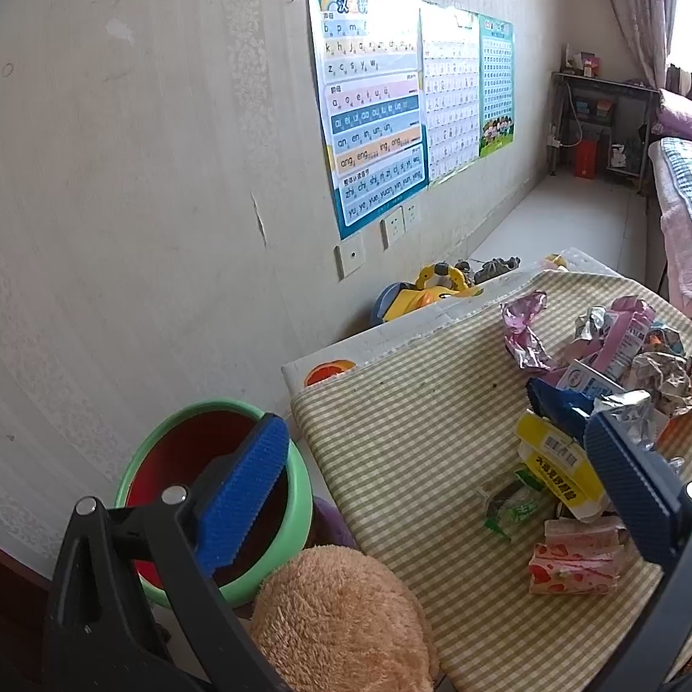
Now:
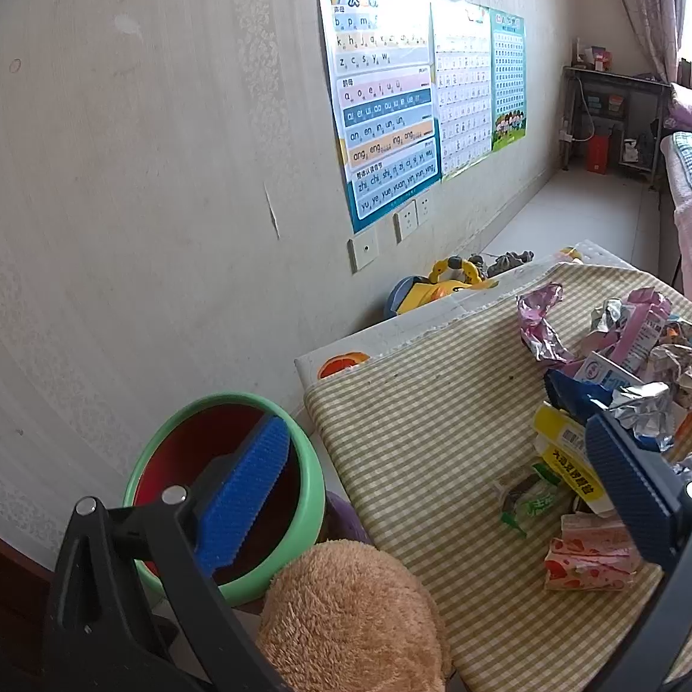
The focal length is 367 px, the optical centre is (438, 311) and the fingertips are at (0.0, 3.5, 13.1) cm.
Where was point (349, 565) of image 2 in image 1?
[336, 570]
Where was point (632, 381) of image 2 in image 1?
[614, 389]
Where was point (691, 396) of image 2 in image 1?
[673, 403]
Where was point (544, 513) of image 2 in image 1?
[528, 519]
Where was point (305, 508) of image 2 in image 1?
[293, 514]
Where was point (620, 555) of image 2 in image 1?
[603, 560]
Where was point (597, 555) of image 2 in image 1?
[581, 559]
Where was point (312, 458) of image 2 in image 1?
[300, 465]
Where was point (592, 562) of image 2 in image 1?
[575, 566]
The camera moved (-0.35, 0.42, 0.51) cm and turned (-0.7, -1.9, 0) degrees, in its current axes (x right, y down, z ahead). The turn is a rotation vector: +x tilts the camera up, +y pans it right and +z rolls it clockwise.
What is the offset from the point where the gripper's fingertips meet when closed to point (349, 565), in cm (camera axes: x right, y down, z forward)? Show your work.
Match in image 1: (336, 570)
Lens distortion: too large to triangulate
Depth by eye ≈ 20.0 cm
Right of the camera ≈ -6.1 cm
Down from the camera ≈ 17.2 cm
From the fingertips = (right, down, depth) - fingertips = (-6.1, 17.2, 20.0) - (0.0, 3.5, 13.1) = (-6.1, 13.7, 6.9) cm
Between the fingers? no
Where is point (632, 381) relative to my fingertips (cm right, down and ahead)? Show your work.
Match in image 1: (614, 389)
Lens distortion: too large to triangulate
Depth by eye ≈ 28.5 cm
Right of the camera ≈ 16.9 cm
Down from the camera ≈ 6.1 cm
From the fingertips = (right, down, depth) - fingertips = (16.9, 6.1, 28.5) - (0.0, 3.5, 13.1) = (16.9, 2.6, 15.4) cm
Between the fingers? no
